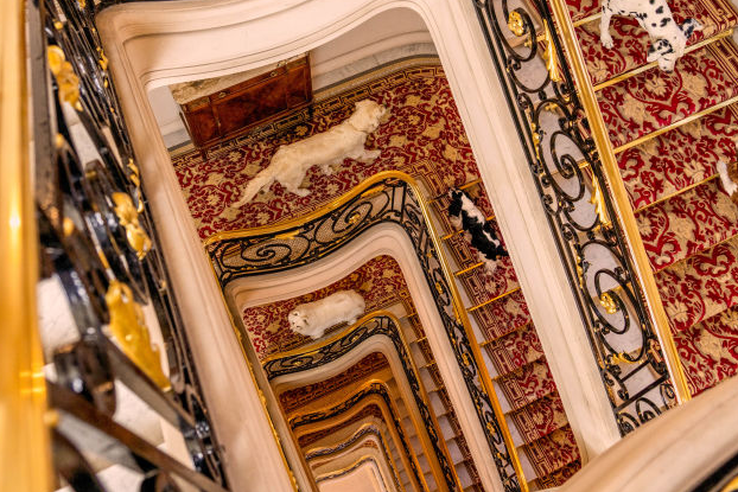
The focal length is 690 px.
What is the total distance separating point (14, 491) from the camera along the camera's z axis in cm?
66

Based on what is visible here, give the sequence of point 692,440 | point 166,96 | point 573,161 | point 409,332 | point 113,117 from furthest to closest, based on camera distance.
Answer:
point 409,332
point 166,96
point 573,161
point 113,117
point 692,440

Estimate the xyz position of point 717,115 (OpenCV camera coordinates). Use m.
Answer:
(2.24, -0.84, 4.45)

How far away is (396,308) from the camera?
31.2 feet

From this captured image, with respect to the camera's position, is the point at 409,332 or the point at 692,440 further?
the point at 409,332

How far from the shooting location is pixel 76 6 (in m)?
2.49

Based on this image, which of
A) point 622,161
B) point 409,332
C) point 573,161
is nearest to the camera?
point 573,161

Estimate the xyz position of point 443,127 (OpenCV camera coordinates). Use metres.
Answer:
(0.76, -1.22, 7.04)

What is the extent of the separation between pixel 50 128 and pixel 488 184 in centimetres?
296

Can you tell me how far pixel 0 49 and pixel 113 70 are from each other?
1.90m

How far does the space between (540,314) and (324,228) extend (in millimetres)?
3735

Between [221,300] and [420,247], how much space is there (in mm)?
4980

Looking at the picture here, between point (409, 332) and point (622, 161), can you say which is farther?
point (409, 332)

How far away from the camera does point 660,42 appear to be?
3946 mm

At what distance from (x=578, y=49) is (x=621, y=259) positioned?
3.15 ft

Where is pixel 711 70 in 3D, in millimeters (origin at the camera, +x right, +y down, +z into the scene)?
(2145, -1103, 4332)

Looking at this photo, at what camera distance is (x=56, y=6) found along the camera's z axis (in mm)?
1984

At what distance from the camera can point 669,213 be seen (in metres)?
4.35

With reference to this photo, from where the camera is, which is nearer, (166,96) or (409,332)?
(166,96)

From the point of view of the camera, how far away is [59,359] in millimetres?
947

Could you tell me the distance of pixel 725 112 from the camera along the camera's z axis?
4.45 m

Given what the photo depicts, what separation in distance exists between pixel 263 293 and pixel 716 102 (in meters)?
4.77

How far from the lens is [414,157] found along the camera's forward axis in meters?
7.05
